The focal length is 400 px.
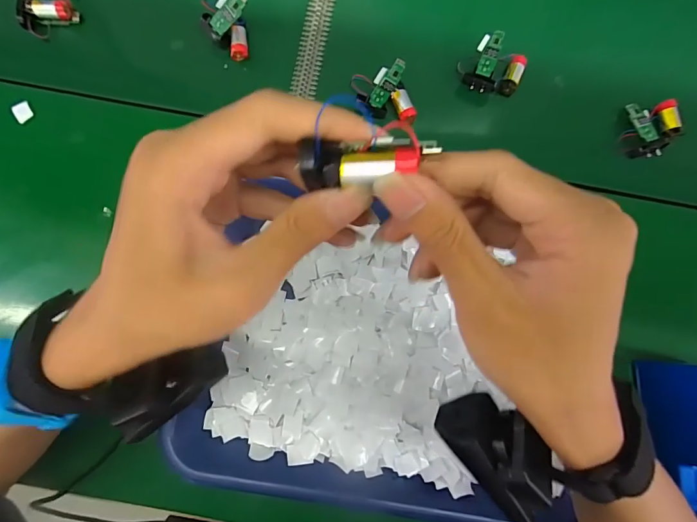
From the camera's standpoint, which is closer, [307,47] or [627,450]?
[627,450]

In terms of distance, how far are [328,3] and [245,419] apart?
1.335 feet

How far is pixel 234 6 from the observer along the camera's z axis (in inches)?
14.40

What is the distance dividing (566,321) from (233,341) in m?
0.27

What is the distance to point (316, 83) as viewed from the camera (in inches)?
15.61

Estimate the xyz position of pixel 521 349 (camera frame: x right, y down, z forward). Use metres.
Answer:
(0.064, 0.033, 0.148)

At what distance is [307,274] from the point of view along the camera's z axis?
35.5 cm

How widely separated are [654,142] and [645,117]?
0.03 metres

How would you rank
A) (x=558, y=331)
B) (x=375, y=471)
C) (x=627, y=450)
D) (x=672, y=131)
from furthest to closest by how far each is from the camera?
(x=672, y=131) > (x=375, y=471) > (x=627, y=450) > (x=558, y=331)

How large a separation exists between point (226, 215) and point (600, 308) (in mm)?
154

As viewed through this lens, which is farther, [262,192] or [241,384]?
[241,384]

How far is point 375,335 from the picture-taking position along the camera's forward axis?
34.2cm

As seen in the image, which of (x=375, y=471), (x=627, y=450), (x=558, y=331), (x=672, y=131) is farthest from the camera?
(x=672, y=131)

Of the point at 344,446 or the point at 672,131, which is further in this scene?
the point at 672,131

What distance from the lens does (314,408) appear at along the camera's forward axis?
328 mm

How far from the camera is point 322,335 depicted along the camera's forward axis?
0.34 metres

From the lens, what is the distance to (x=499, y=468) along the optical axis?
19.3 centimetres

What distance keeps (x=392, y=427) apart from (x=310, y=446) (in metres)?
0.07

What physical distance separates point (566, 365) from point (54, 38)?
51.8 centimetres

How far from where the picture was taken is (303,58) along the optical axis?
0.40 metres

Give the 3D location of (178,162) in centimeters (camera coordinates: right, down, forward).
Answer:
(-5.6, -3.3, 13.3)

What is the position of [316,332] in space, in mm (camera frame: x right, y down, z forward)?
(-27, 60, 338)

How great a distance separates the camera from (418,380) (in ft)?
1.09
